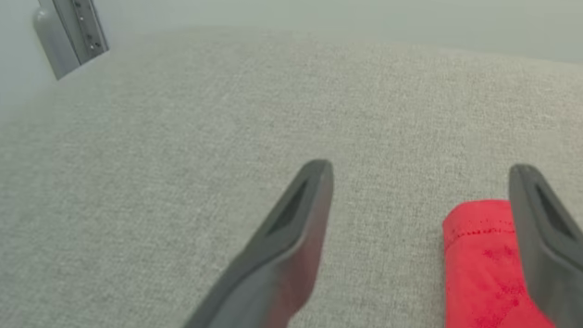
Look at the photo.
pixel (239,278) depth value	7.9 centimeters
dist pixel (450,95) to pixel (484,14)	46.7 centimeters
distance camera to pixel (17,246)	24.5 centimeters
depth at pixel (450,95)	30.5 centimeters
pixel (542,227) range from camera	7.6 centimeters
